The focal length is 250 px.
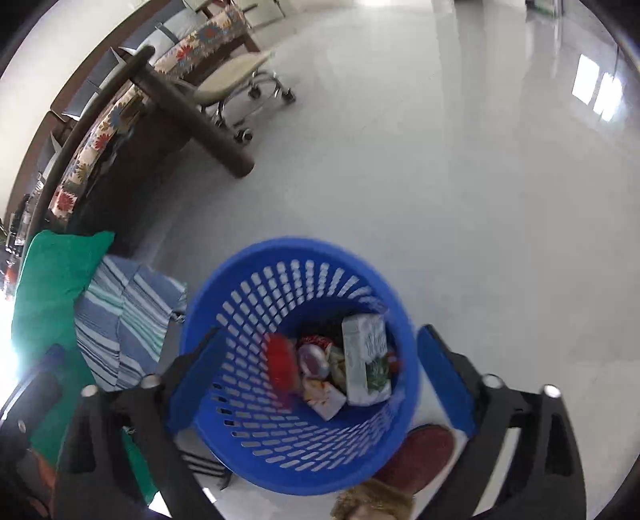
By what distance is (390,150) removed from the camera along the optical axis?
0.527 m

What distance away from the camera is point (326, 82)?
2.350 feet

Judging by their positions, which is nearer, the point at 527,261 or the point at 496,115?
the point at 527,261

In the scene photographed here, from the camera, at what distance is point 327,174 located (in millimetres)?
565

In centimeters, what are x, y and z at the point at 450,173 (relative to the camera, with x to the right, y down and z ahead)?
(28.6, -20.1, 45.7)

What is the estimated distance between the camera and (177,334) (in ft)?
1.828

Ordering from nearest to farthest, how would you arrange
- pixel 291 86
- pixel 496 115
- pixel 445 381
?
pixel 445 381, pixel 496 115, pixel 291 86

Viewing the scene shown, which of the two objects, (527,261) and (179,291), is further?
(179,291)

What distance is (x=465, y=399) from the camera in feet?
0.208

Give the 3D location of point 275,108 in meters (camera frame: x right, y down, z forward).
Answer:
(-0.161, -0.572, 0.754)

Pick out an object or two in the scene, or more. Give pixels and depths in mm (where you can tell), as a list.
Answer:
- dark wooden table (192, 115): 468 mm
- striped cloth (123, 316): 332 mm
- wheeled stool (236, 76): 551 mm
- small round lid (314, 360)
- white packet (324, 396)
- white-green carton (365, 360)

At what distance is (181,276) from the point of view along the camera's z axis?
63.8cm

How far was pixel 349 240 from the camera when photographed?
1.614 ft

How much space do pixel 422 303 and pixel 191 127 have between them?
0.663m

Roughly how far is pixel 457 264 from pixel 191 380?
0.447 metres

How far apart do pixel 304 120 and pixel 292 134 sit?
0.069 metres

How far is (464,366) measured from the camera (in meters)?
0.075

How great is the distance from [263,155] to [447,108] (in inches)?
21.95
